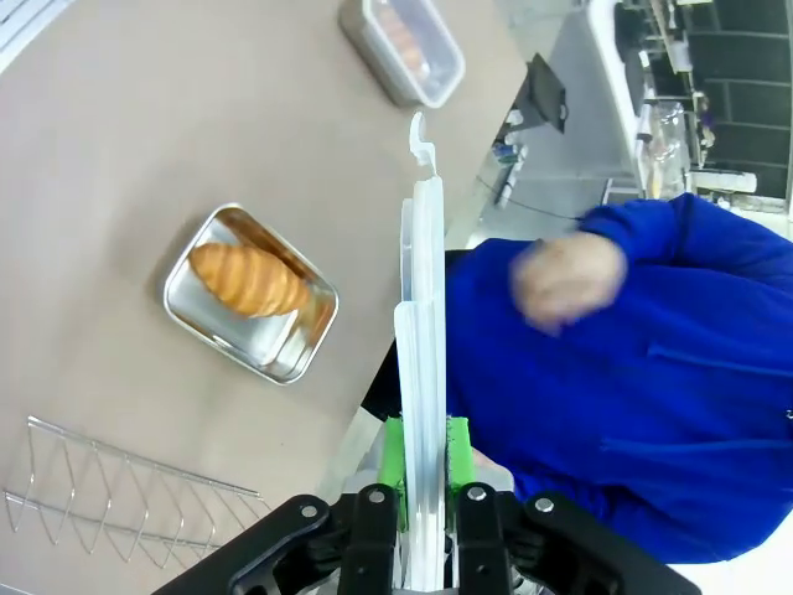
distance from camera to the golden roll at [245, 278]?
17.0 inches
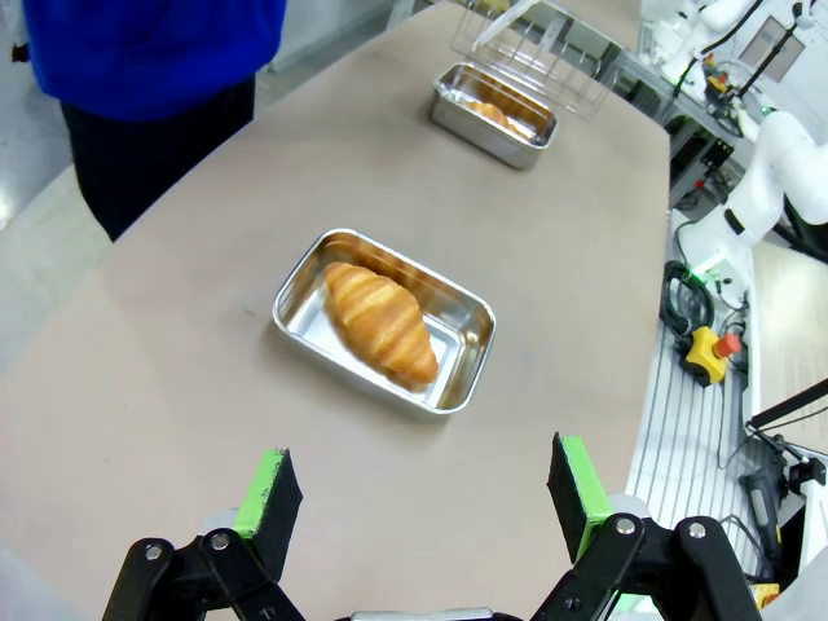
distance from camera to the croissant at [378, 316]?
16.4 inches
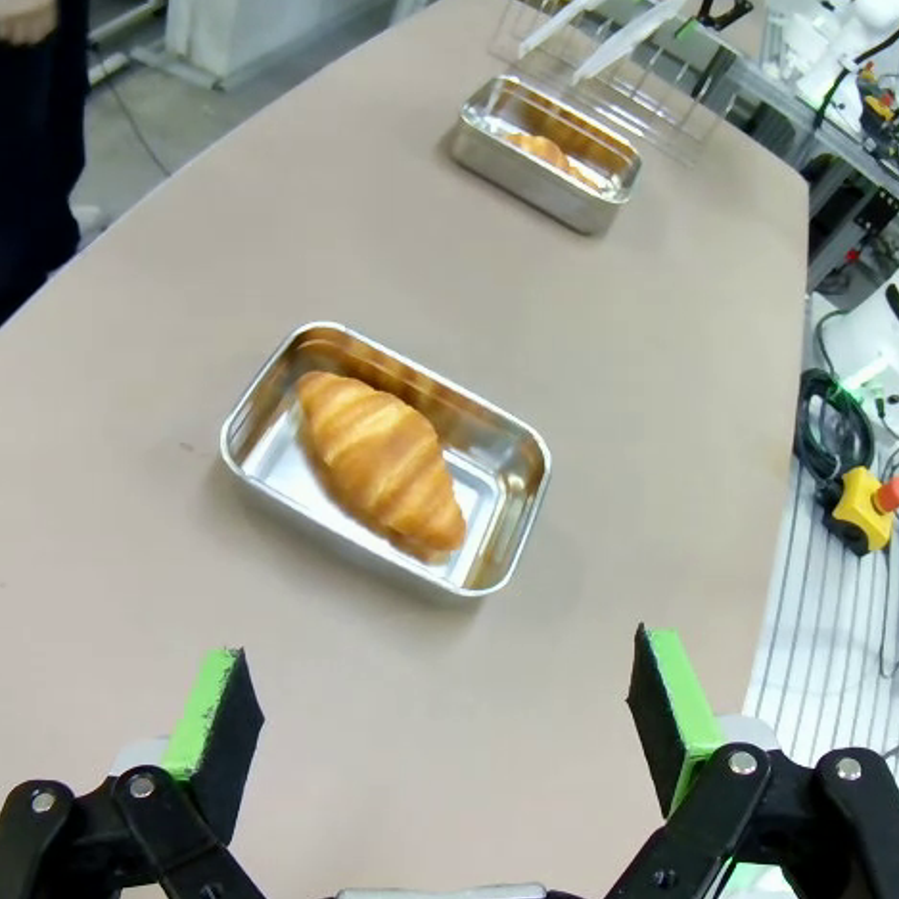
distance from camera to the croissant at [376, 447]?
16.4 inches
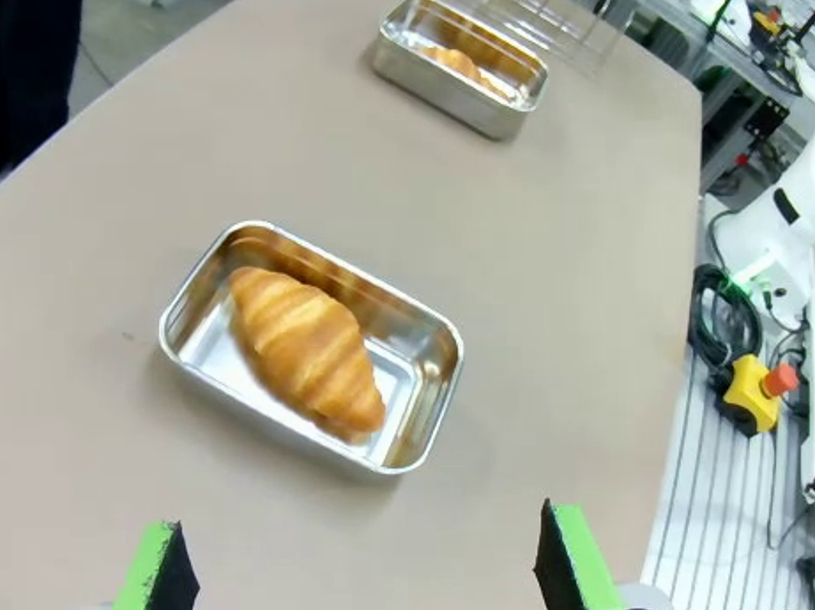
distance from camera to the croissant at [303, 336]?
16.4 inches
